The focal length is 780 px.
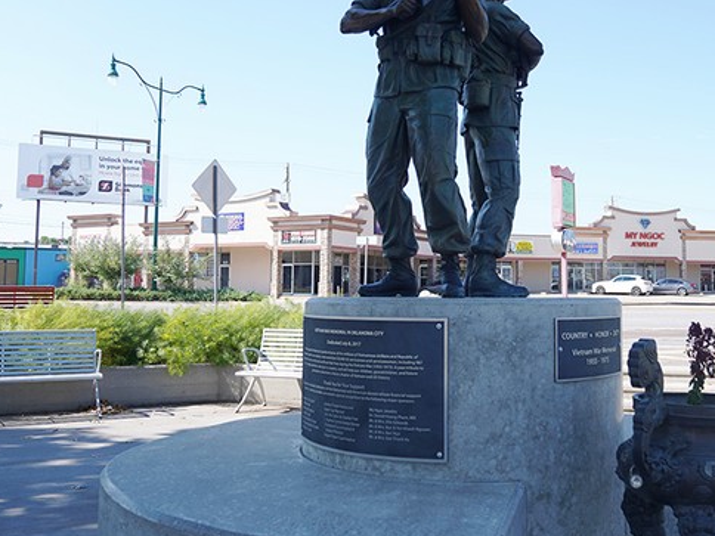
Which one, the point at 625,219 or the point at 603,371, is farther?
the point at 625,219

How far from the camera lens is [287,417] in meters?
5.68

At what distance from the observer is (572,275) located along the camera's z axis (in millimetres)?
55008

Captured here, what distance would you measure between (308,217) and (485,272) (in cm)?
3952

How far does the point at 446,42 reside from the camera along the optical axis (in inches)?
160

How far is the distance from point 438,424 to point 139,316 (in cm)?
764

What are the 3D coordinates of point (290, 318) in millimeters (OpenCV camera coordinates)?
(-890, 671, 10774)

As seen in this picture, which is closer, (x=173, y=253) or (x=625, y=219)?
(x=173, y=253)

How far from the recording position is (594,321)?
374 centimetres

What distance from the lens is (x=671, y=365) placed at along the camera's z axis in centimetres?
1083

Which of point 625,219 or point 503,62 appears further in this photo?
point 625,219

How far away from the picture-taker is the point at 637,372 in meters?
3.02

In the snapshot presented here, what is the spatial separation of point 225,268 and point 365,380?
46773 millimetres

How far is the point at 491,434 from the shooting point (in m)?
3.44

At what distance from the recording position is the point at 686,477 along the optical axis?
2.88 meters

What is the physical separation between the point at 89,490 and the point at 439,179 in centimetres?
357

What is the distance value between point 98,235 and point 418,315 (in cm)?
5198

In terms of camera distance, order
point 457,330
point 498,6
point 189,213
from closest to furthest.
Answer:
point 457,330 → point 498,6 → point 189,213

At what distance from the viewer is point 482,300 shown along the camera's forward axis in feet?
11.4

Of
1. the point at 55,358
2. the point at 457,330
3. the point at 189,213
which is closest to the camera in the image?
the point at 457,330

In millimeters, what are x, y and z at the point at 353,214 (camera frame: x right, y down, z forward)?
(-176, -3103, 45485)

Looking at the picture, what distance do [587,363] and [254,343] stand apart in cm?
704

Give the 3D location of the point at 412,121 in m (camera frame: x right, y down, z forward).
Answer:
(0.30, -0.79, 4.17)
